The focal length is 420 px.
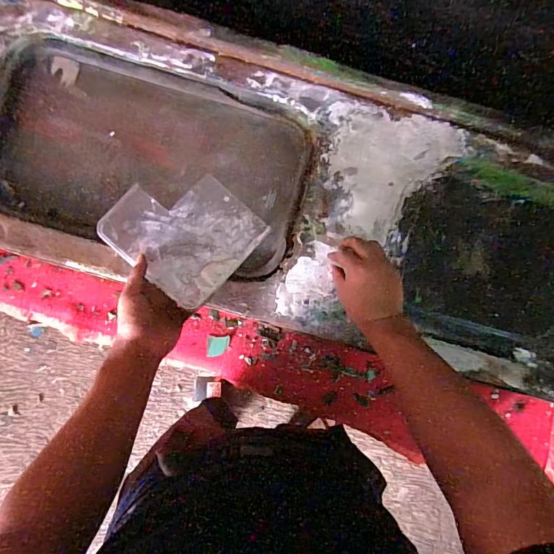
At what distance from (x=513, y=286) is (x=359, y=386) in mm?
274

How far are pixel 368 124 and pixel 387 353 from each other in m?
0.342

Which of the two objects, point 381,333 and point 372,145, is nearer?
point 381,333

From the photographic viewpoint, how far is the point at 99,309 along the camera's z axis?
64.0cm

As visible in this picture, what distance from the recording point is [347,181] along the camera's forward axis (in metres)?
0.623

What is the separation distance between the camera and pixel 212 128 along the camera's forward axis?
24.78 inches

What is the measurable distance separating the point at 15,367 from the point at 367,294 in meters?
1.189

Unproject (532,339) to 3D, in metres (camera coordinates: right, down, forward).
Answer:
(0.373, 0.094, 0.618)

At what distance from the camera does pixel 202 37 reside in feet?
2.012

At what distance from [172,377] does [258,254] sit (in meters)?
0.810

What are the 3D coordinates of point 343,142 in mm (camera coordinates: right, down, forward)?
(95, -191, 624)

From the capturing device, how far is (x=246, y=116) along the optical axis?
0.630m

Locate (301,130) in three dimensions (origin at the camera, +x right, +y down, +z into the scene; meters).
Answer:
(0.034, -0.209, 0.624)

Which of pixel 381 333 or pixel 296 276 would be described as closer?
pixel 381 333

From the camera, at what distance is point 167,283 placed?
20.36 inches

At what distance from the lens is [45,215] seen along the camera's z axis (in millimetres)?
588

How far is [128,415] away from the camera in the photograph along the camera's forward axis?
43.8 centimetres

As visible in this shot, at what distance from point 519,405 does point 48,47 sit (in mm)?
888

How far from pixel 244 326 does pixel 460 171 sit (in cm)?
39.7

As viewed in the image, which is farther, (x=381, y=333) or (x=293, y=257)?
(x=293, y=257)

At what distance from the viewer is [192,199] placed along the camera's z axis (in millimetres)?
553
